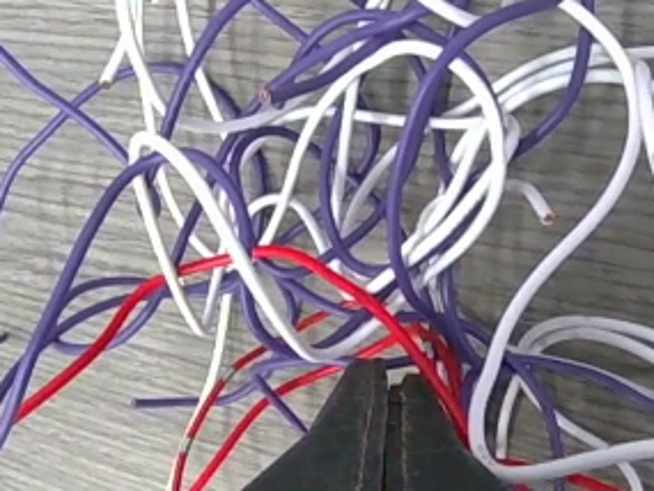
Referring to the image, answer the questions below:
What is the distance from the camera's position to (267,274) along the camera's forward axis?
0.165m

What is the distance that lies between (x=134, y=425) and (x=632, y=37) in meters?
0.144

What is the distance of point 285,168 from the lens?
0.582 ft

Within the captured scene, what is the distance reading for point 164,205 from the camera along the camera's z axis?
191 mm

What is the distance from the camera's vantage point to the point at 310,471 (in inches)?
3.85

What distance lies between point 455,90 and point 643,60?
33 millimetres

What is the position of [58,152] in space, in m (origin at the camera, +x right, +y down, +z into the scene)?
(-0.061, -0.021, 0.211)

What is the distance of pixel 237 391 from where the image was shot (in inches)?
7.69

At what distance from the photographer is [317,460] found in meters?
0.101

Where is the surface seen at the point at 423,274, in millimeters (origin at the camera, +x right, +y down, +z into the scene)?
(16, 5, 144)

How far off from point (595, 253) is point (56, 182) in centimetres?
12.6

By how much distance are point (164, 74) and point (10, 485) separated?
0.128m

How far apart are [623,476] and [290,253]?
0.071 m

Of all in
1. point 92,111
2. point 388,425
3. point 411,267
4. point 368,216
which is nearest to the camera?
point 388,425

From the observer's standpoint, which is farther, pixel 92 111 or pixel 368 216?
pixel 92 111

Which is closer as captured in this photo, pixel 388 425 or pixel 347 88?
pixel 388 425

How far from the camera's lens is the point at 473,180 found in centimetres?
15.1

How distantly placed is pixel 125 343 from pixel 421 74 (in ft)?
0.330

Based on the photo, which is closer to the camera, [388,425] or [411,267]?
[388,425]

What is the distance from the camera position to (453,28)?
0.147 m

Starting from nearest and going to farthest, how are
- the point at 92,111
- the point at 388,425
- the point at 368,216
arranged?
1. the point at 388,425
2. the point at 368,216
3. the point at 92,111

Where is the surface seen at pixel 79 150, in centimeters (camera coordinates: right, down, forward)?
(-5.5, -2.1, 20.7)

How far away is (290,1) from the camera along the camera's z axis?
0.171m
